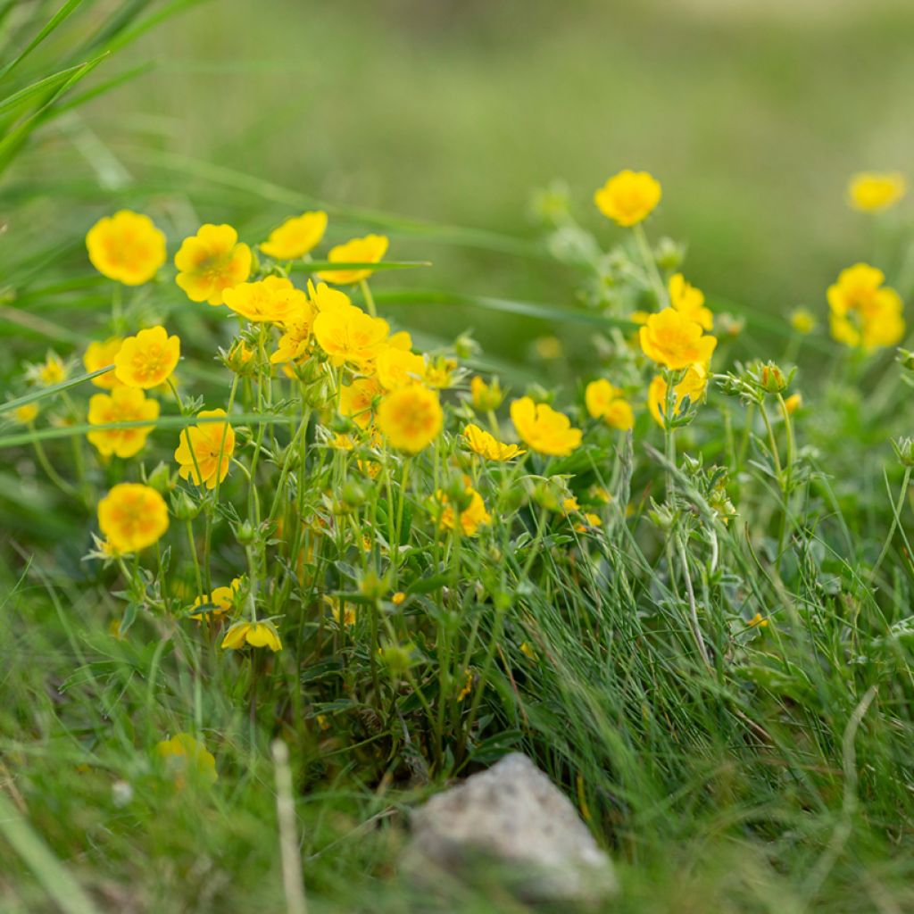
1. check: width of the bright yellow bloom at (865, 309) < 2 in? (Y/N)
Y
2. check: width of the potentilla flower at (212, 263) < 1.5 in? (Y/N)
Y
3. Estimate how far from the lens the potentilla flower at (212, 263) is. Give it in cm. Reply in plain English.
Seen from the camera, the potentilla flower at (212, 263) lies at a depth of 42.6 cm.
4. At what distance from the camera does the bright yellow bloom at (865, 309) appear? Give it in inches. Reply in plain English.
The camera sees the bright yellow bloom at (865, 309) at a depth of 20.5 in.
